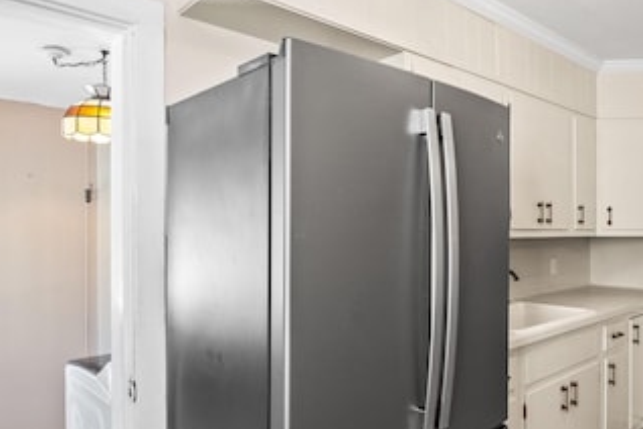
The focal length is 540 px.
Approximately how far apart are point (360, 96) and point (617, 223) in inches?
114

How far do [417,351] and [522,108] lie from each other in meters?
1.97

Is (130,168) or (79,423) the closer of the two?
(130,168)

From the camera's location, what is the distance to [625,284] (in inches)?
152

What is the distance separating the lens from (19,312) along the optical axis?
3736 millimetres

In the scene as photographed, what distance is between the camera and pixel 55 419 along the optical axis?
3.78 metres

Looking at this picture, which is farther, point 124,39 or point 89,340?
point 89,340

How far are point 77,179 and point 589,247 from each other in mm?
3808

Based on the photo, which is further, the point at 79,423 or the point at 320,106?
the point at 79,423

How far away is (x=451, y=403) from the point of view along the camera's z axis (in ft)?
4.91

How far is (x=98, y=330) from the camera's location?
152 inches

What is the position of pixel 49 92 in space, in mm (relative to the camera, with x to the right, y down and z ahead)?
(-1663, -761, 3647)

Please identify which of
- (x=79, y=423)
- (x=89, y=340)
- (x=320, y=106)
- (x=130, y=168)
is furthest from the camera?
(x=89, y=340)

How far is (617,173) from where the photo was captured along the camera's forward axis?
137 inches

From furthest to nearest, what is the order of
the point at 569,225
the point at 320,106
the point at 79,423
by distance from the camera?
1. the point at 569,225
2. the point at 79,423
3. the point at 320,106

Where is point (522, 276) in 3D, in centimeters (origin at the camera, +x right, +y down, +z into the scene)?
(135, 41, 345)

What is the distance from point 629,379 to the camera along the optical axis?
10.1ft

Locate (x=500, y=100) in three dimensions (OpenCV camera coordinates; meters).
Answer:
(0.95, -0.60, 2.75)

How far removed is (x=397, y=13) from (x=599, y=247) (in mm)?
2819

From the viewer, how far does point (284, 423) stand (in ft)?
4.03

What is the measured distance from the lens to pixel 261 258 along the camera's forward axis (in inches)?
51.6

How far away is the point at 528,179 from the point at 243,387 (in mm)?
2131

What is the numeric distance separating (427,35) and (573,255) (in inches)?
93.7
